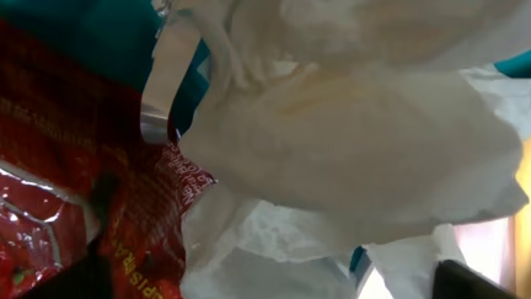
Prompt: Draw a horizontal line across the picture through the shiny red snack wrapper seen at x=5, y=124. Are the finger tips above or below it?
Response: below

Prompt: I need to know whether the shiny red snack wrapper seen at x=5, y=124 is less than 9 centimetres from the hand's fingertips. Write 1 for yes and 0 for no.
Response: 1

